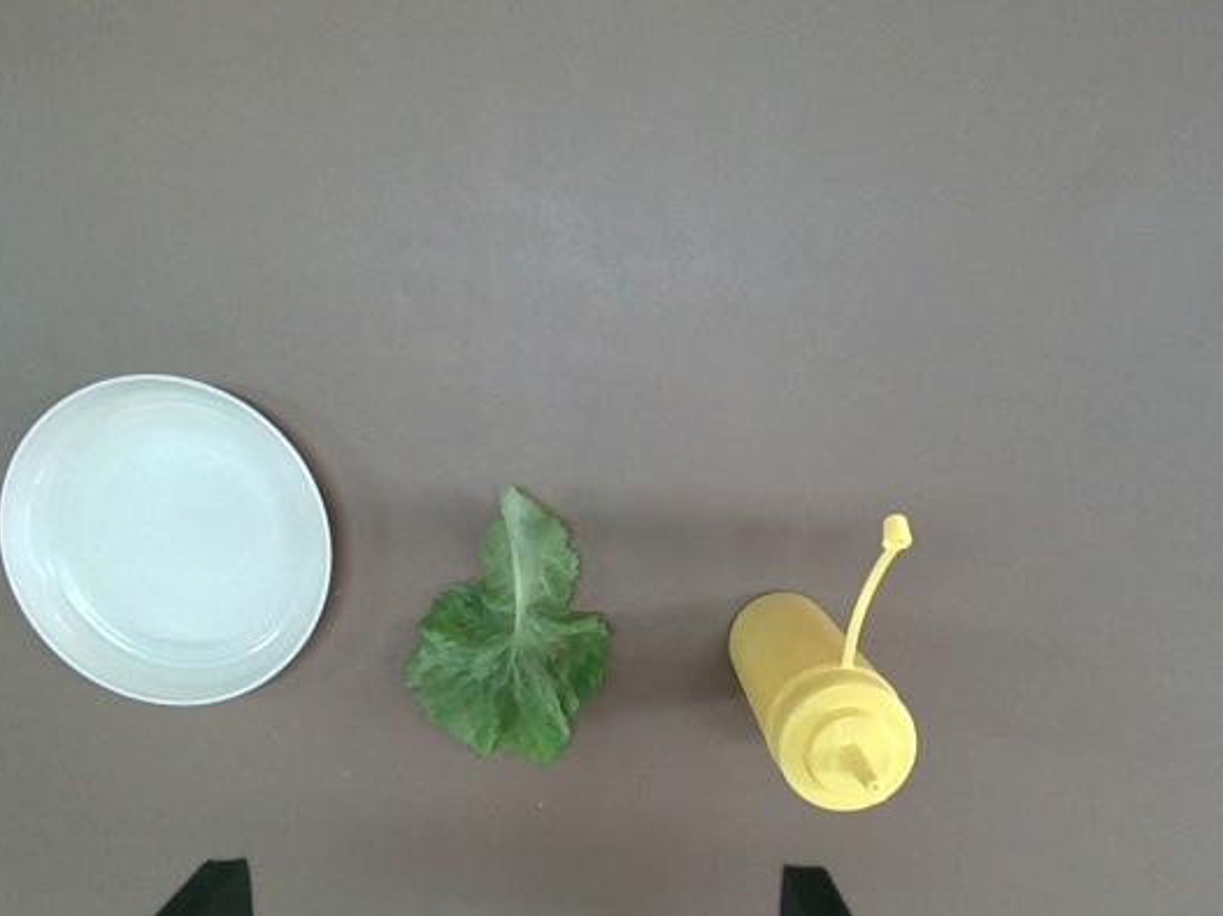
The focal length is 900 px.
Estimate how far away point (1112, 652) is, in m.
0.55
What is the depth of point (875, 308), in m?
0.51
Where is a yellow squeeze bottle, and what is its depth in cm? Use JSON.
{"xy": [835, 721], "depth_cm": 38.6}
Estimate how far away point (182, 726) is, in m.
0.58
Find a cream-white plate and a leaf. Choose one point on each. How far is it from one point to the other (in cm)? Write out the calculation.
Cream-white plate: at (163, 517), depth ≈ 54.2 cm
Leaf: at (503, 668), depth ≈ 54.5 cm
Offset across the image ≈ 22.5 cm
Depth offset = 54.5 - 54.2 = 0.3 cm
Total distance = √(offset across the image² + depth offset²) = √(22.5² + 0.3²) = 22.5 cm
